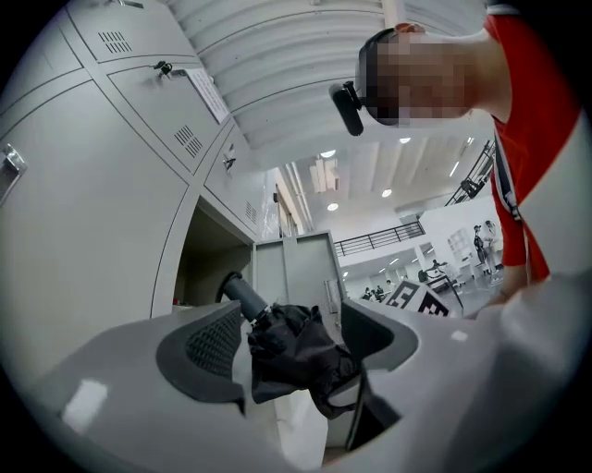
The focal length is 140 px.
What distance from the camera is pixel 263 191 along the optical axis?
2.140 feet

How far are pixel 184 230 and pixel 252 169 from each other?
477mm

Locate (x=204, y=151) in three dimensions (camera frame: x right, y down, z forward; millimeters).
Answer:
(-221, -209, 281)

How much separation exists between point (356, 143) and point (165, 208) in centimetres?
190.3

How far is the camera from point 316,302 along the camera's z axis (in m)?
0.35

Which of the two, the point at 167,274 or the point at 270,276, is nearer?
the point at 167,274

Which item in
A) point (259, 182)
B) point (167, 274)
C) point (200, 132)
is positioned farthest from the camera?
point (259, 182)

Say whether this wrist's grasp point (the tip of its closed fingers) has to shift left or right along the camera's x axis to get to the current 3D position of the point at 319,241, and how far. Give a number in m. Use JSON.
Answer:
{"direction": "right", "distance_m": 0.072}

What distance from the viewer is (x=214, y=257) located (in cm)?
53.4

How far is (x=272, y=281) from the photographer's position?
0.40 metres

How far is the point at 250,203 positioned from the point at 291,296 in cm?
34.3

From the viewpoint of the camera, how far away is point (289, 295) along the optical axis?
36.7 centimetres

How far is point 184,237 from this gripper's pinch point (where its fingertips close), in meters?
0.21

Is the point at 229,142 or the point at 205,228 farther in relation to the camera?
the point at 229,142

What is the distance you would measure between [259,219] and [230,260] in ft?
0.63

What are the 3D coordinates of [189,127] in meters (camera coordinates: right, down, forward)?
(-0.241, -0.249, 0.227)

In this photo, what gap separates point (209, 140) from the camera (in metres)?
0.30

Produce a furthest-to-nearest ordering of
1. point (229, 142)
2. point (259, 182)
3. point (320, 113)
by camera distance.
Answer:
point (320, 113) → point (259, 182) → point (229, 142)

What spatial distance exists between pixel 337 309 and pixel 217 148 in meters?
0.56

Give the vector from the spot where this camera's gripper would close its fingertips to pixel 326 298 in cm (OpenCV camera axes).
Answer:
(7.8, 12.0, 24.5)

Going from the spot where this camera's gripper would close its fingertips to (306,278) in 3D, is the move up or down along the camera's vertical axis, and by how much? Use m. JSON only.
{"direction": "down", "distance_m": 0.071}

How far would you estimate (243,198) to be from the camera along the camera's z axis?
44.3cm

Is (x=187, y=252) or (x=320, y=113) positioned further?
(x=320, y=113)

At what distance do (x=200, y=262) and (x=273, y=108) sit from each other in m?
1.62

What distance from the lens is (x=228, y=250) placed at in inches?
20.36

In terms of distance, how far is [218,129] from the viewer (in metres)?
0.35

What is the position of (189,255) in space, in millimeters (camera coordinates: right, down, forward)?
(-471, 92, 538)
